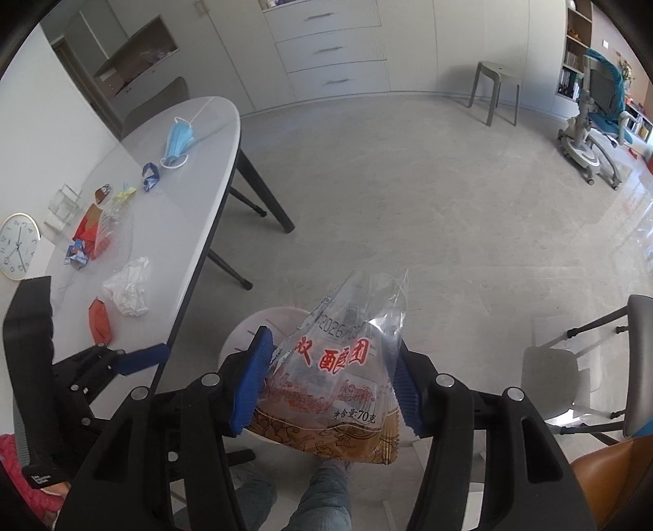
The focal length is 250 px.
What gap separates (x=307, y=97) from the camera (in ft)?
5.758

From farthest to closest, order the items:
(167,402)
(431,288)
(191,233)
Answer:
(431,288), (191,233), (167,402)

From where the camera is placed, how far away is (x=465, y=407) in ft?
0.188

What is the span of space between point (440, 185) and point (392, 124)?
0.633 m

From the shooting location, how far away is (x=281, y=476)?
2.334 ft

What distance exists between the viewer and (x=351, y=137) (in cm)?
145.3

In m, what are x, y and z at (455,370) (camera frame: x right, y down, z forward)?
(0.468, 0.363, 0.769)

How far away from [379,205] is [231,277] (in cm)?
79.1

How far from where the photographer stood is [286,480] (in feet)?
2.295

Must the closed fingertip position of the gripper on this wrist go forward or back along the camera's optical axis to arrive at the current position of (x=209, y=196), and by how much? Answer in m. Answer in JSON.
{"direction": "forward", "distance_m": 0.177}

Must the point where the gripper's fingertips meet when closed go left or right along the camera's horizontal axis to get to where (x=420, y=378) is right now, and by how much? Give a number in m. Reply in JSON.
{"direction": "right", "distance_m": 0.031}

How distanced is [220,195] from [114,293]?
197 mm

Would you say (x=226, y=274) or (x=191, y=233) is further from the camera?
(x=226, y=274)

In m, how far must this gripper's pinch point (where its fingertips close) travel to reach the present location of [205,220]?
0.237

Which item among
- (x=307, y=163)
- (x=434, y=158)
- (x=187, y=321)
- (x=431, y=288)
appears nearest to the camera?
(x=431, y=288)

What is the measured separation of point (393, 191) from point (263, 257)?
27.91 inches

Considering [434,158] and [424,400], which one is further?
[434,158]

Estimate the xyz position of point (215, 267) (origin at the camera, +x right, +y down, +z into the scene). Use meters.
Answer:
(-0.568, -0.010, 1.212)

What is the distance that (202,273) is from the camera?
47.93 inches

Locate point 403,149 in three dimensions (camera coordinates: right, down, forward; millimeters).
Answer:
(451, -700, 1306)

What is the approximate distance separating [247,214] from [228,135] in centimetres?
98.2

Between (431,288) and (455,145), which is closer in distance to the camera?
(431,288)

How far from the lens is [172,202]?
329 millimetres

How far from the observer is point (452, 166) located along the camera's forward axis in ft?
3.869

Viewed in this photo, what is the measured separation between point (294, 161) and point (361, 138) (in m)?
0.443

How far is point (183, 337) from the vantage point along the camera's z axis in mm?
1073

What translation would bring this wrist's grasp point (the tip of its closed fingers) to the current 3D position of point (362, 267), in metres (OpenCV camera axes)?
(0.151, -0.046, 0.904)
